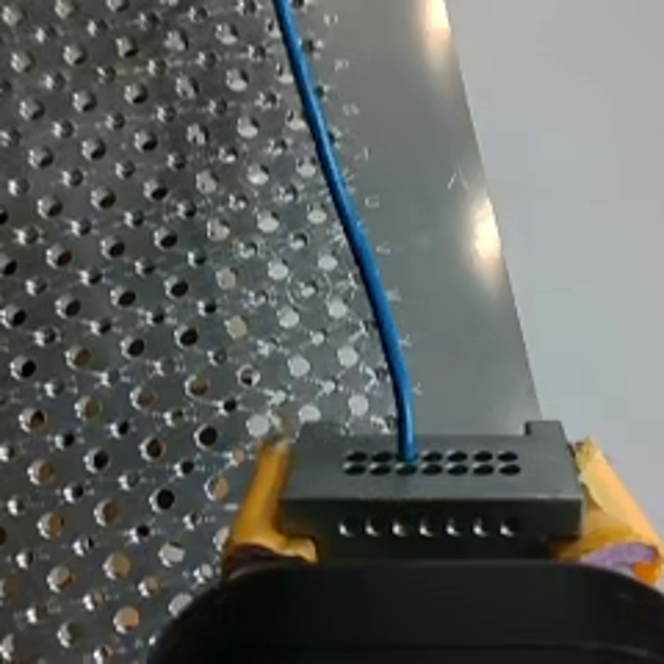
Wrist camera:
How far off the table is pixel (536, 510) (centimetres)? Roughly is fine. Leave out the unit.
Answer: 22
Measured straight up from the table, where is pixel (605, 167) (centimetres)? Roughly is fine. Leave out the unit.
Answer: 0
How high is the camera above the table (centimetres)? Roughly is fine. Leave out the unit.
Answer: 34
